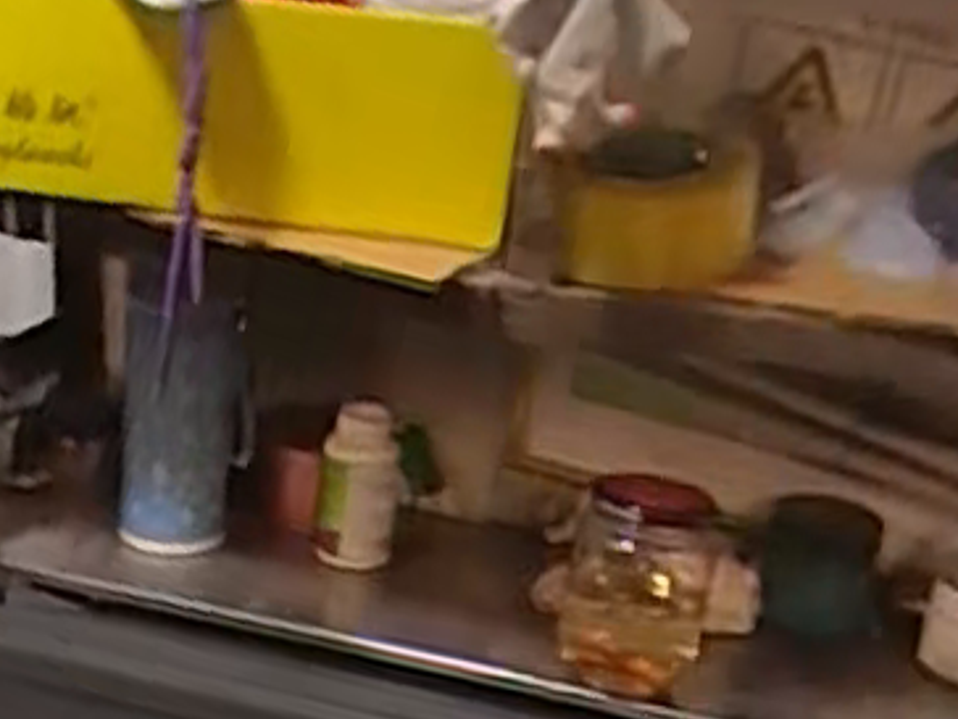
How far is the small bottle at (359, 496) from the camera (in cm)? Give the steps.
Endpoints: (369, 400), (353, 571)
Physical size ≈ 11.6 cm
Apparent size = √((369 - 353)² + (571 - 400)²) = 172 px
Focal length ≈ 1650 px
Depth = focal length · physical size / apparent size = 1650 · 11.6 / 172 = 111.3 cm
